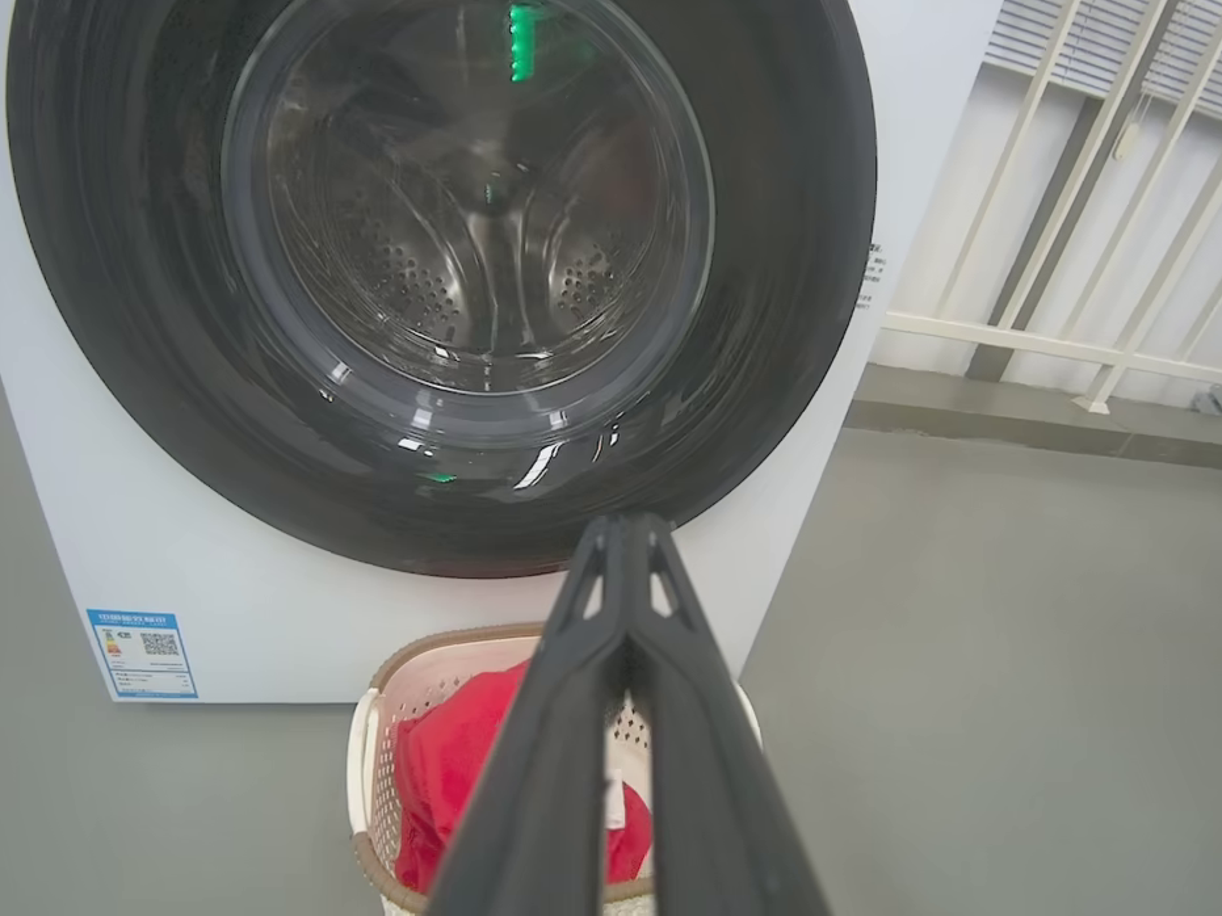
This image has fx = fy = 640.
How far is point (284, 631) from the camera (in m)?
0.52
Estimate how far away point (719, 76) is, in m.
0.35
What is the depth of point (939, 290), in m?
1.51
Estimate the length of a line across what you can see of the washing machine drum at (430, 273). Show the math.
Actual span ≈ 47.1 cm
Opposite edges: (43, 273), (863, 273)
Apparent span = 863 − 43 = 820 px
